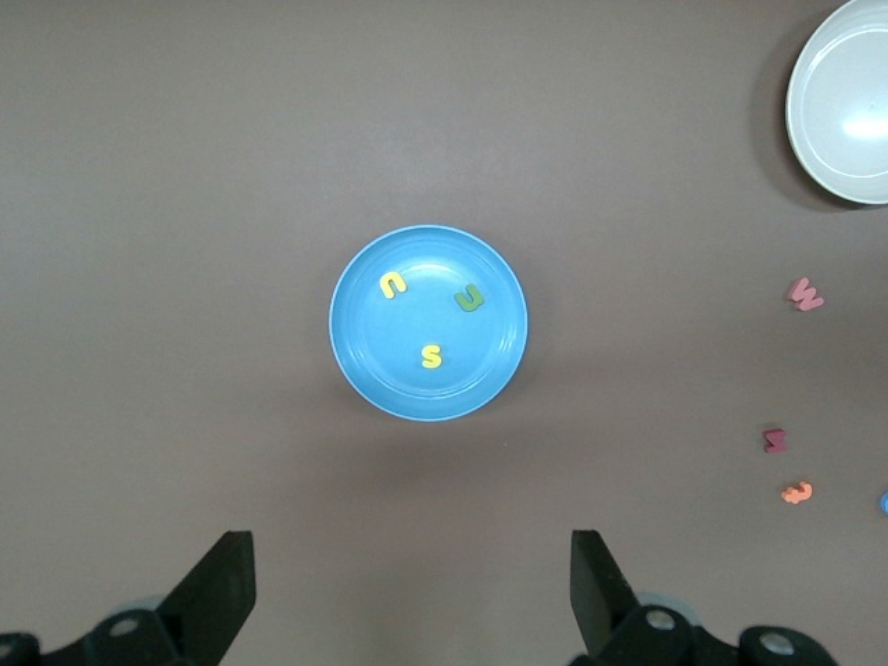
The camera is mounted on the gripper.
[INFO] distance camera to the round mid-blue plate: 0.551 m.
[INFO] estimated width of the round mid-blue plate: 0.197 m.
